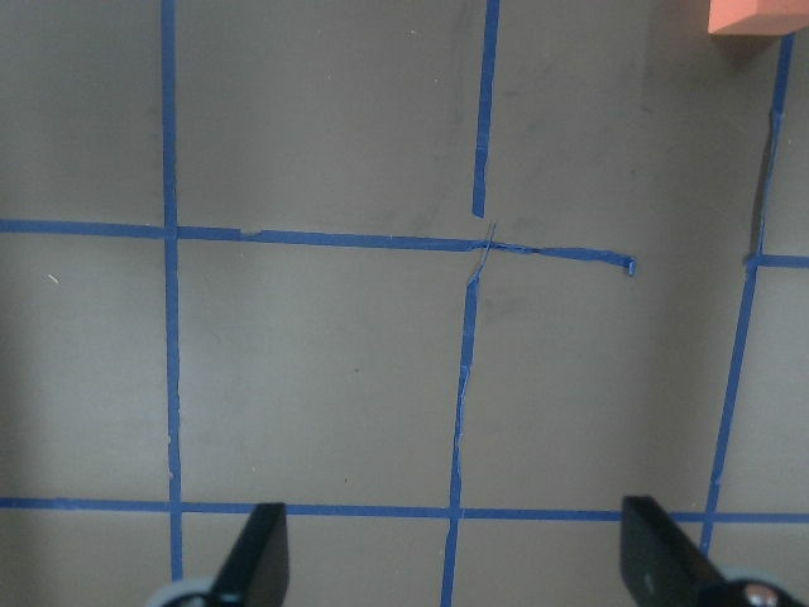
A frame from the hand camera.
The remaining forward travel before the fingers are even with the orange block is 28.7 centimetres.
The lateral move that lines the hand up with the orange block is 24.8 centimetres to the right.
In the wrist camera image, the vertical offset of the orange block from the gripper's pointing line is 23.4 centimetres up.
